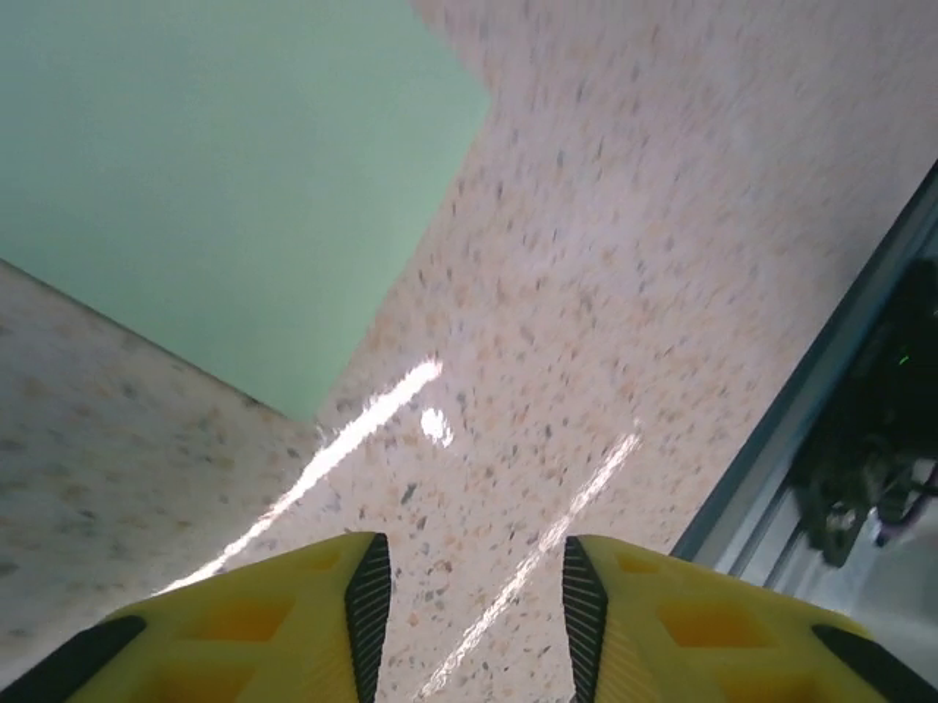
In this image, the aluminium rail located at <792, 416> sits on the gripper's right.
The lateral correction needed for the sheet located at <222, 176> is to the left.
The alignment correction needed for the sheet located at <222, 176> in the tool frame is 5.1 centimetres left and 5.3 centimetres up.
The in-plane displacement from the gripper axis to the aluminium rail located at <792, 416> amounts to 14.6 centimetres right and 7.5 centimetres down.
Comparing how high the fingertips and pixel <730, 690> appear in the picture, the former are higher.
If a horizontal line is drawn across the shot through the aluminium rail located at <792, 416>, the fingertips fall below it.
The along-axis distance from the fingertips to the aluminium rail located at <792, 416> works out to 15.7 centimetres.
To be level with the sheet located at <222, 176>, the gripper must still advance 4.6 centimetres.
